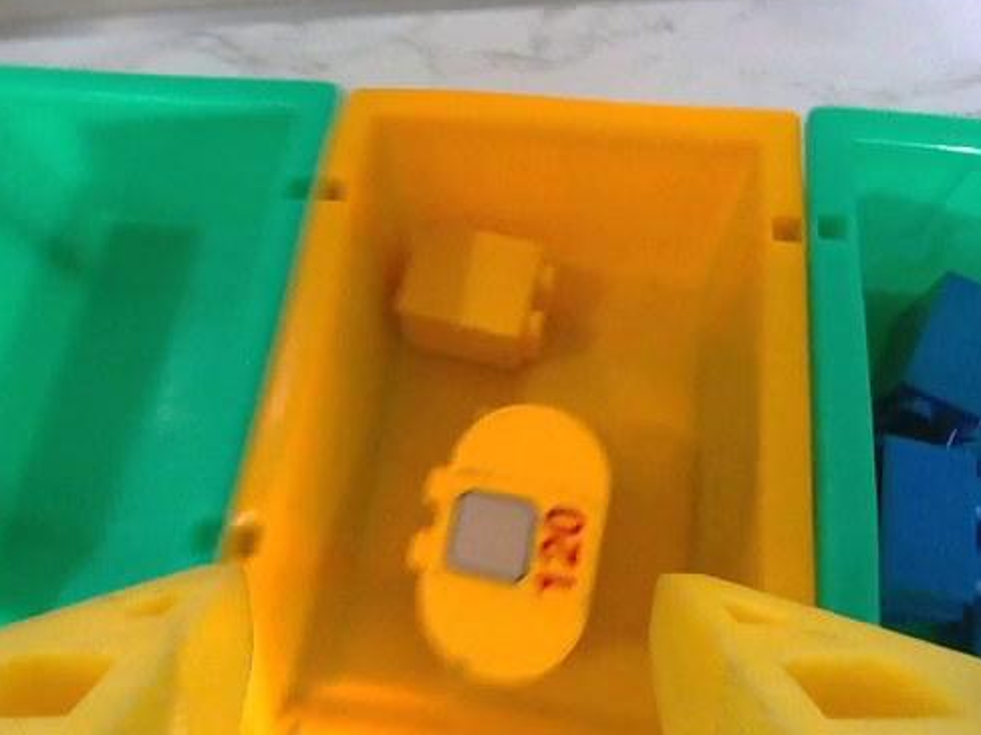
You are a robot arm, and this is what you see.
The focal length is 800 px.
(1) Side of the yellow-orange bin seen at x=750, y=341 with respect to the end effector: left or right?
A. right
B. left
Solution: A. right
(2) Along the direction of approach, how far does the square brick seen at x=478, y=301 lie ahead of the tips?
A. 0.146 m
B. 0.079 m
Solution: A. 0.146 m
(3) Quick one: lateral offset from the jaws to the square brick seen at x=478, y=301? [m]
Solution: right 0.007 m
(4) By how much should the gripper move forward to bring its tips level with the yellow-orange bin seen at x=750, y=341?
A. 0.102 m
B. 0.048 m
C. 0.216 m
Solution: A. 0.102 m
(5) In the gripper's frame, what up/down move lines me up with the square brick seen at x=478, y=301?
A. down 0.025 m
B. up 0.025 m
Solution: A. down 0.025 m
